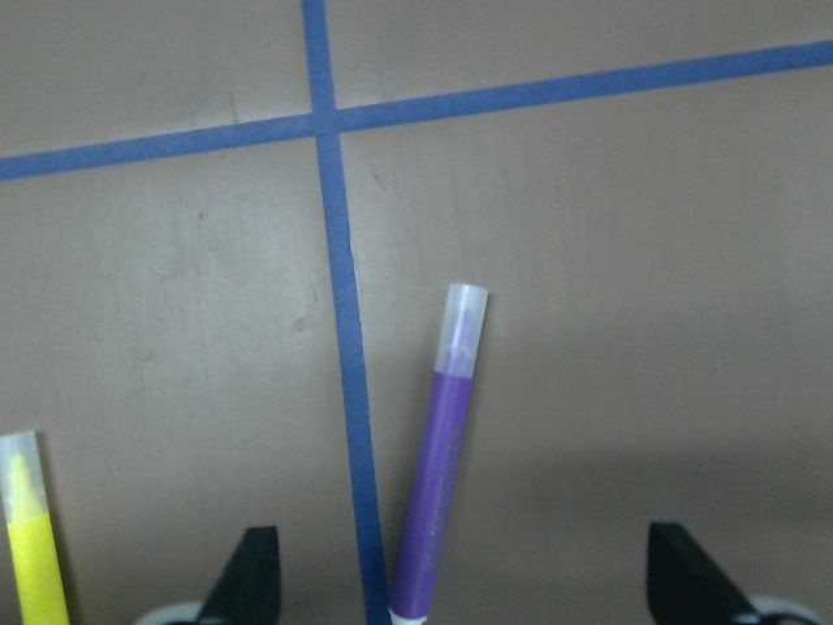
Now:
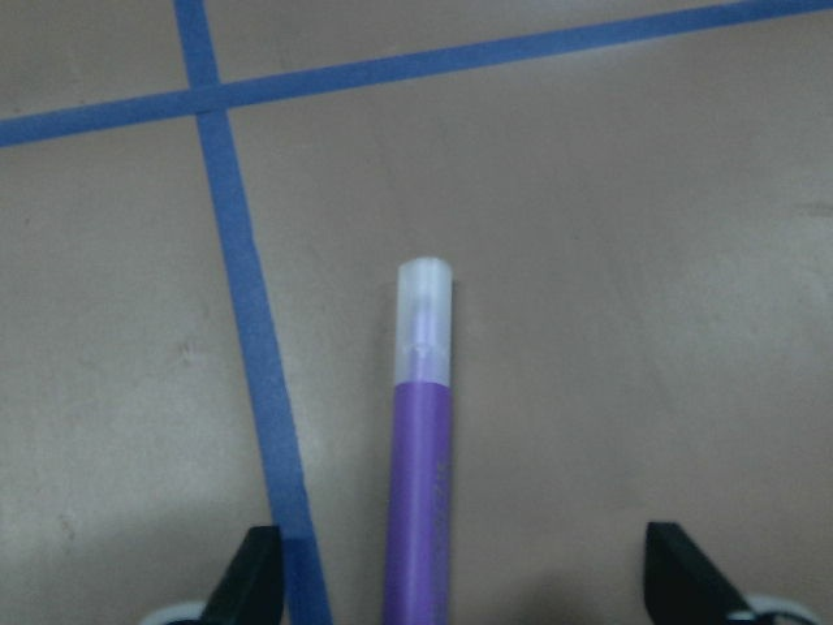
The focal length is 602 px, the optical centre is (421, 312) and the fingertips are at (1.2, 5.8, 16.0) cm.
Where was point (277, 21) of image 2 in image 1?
[384, 51]
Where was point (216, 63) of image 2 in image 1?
[334, 91]
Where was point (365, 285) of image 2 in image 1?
[426, 289]
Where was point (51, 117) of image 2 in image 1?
[215, 132]
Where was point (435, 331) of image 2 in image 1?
[467, 338]
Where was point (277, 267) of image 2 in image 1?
[365, 268]
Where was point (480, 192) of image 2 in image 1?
[524, 220]
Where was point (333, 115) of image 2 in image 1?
[419, 143]
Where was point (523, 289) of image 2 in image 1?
[542, 307]
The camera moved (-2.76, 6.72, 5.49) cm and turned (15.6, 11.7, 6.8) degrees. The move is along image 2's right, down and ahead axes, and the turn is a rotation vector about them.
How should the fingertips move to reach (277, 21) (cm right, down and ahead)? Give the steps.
Match in image 1: (384, 51)
Lens distortion: small
With the camera's turn undone = (384, 51) rotated by (-15.6, -11.7, -6.8) degrees = (244, 236)
Disparity in y = 236 − 21 = 215 px
Pixels from centre = 236 − 312 = -76 px
Depth = (focal length × move down − pixels from centre × move ahead) / disparity = (602 × 6.72 − (-76) × 5.49) / 215 = (4045.44 − (-417.24)) / 215 = 4462.68 / 215 = 20.8 cm
Right of the camera = (x − centre x) × depth / focal length = (277 − 421) × 20.8 / 602 = -5.0 cm
Down from the camera = (y − centre y) × depth / focal length = (21 − 312) × 20.8 / 602 = -10.1 cm
Offset = (right, down, depth) − fingertips = (-5.0, -10.1, 20.8) − (1.2, 5.8, 16.0) = (-6.2, -15.9, 4.8) cm
Between the fingers? no
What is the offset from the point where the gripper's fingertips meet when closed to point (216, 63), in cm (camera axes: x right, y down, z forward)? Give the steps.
Match in image 1: (334, 91)
Lens distortion: small
With the camera's turn undone = (334, 91) rotated by (-15.6, -11.7, -6.8) degrees = (195, 276)
Disparity in y = 276 − 63 = 213 px
Pixels from centre = 276 − 312 = -36 px
Depth = (focal length × move down − pixels from centre × move ahead) / disparity = (602 × 6.72 − (-36) × 5.49) / 213 = (4045.44 − (-197.64)) / 213 = 4243.08 / 213 = 19.9 cm
Right of the camera = (x − centre x) × depth / focal length = (216 − 421) × 19.9 / 602 = -6.8 cm
Down from the camera = (y − centre y) × depth / focal length = (63 − 312) × 19.9 / 602 = -8.2 cm
Offset = (right, down, depth) − fingertips = (-6.8, -8.2, 19.9) − (1.2, 5.8, 16.0) = (-8.0, -14.0, 3.9) cm
Between the fingers? no
